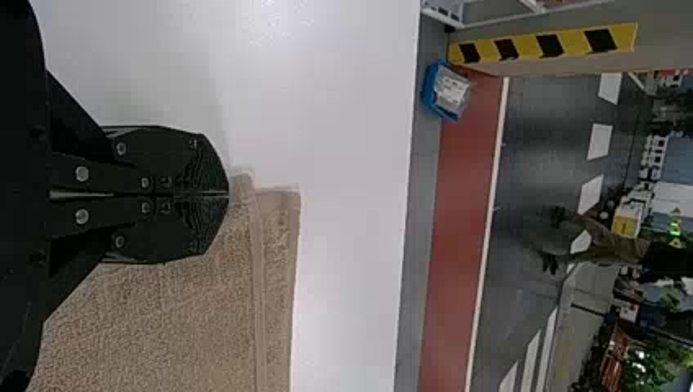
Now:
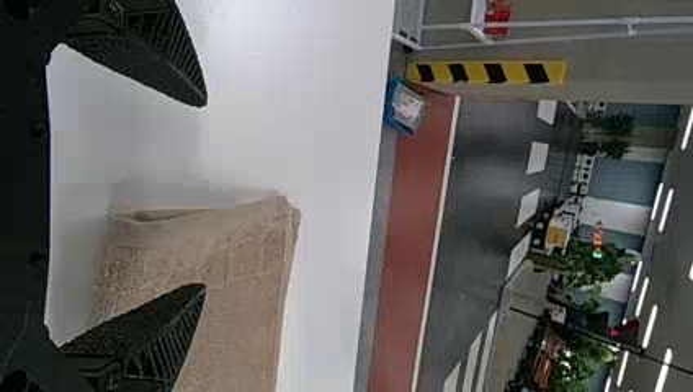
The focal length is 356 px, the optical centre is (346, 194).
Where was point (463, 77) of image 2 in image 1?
[512, 53]
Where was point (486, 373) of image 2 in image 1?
[546, 373]
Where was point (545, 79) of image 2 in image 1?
[611, 46]
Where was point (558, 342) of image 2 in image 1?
[628, 342]
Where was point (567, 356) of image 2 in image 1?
[641, 358]
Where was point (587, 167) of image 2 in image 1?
[659, 149]
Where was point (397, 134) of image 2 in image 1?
[441, 121]
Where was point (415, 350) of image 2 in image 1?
[468, 349]
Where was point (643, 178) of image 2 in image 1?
out of view
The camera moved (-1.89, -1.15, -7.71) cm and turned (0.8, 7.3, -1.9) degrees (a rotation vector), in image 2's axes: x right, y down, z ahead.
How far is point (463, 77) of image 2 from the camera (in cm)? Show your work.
Same point in image 1: (512, 53)
Lens distortion: small
Without the rotation = (512, 53) rotated by (-0.8, -7.3, 1.9) degrees = (463, 70)
Shift in y = 70 − 77 = -7 px, too small to triangulate
Depth ≈ 186.4 cm
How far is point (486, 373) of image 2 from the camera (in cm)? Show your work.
Same point in image 1: (546, 373)
Lens distortion: small
Without the rotation = (546, 373) rotated by (-0.8, -7.3, 1.9) degrees = (486, 374)
Shift in y = 374 − 373 = 1 px, too small to triangulate
Depth ≈ 625.0 cm
